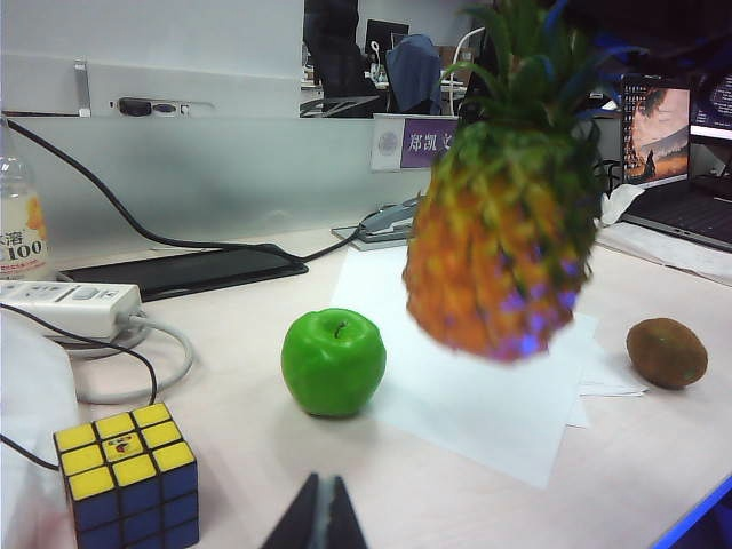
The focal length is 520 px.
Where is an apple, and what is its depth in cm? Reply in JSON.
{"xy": [334, 353], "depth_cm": 36.4}
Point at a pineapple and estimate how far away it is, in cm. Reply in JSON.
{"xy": [496, 271], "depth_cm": 25.9}
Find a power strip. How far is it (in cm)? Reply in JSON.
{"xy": [89, 309], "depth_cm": 43.1}
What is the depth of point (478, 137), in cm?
26.7
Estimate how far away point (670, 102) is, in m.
1.10
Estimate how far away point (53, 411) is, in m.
0.34
